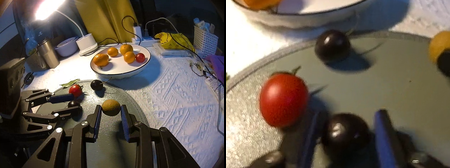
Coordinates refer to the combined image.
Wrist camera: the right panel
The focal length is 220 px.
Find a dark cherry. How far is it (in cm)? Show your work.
Position in the image: (332, 45)
Edge pixels: (314, 50), (349, 41)
Apparent size = sqrt((349 - 314)^2 + (50 - 41)^2) = 36 px
Actual size ≈ 2.6 cm
Distance from the camera = focal length * actual size / apparent size = 220 * 2.6 / 36 = 15.9 cm
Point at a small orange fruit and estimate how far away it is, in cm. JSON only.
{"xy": [445, 44], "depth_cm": 13.1}
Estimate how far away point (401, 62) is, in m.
0.172
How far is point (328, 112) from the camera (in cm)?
14.2
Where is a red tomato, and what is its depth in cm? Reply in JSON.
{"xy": [283, 99], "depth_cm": 11.9}
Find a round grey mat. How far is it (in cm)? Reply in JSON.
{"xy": [418, 89], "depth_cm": 15.7}
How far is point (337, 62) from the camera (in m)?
0.170
